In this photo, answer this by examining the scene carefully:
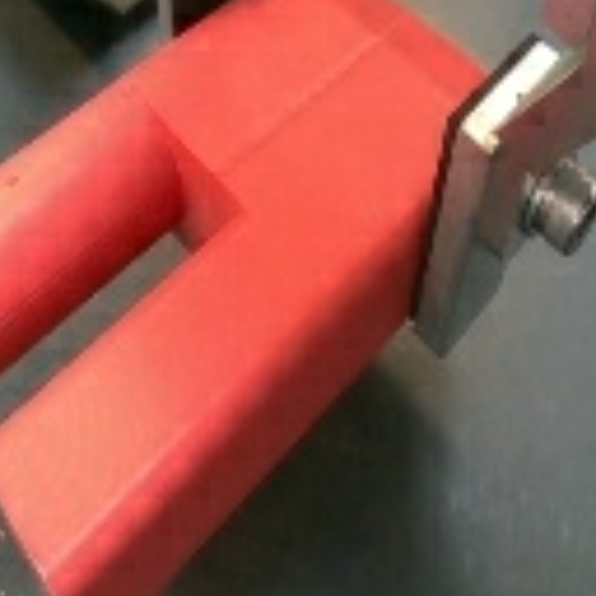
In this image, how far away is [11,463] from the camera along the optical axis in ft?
0.335

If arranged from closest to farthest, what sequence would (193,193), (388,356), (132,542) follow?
(132,542) < (193,193) < (388,356)

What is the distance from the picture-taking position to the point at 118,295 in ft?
0.589

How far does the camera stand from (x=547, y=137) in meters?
0.116

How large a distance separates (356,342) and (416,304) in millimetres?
17

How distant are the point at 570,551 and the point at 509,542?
0.012m

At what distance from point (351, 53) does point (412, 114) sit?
1.8 centimetres

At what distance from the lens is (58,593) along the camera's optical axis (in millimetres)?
96

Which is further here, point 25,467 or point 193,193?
point 193,193

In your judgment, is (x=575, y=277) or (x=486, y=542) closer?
(x=486, y=542)

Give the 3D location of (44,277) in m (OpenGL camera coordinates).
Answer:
(-0.046, 0.003, -0.131)

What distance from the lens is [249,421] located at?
11.4 centimetres

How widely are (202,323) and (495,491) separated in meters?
0.075

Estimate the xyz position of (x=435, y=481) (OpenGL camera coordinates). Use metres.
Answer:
(0.029, -0.030, -0.157)

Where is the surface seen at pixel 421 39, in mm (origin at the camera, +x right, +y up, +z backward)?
(26, 41, -156)

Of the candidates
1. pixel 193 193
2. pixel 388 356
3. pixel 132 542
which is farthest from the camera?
pixel 388 356

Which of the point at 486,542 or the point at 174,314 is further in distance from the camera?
the point at 486,542

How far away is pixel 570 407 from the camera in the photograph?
0.165m

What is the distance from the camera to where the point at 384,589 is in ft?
0.481

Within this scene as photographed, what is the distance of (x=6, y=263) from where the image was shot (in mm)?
126

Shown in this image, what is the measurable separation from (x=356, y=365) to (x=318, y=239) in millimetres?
21

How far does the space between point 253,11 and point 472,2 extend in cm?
9.8

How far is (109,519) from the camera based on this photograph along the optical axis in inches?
3.92
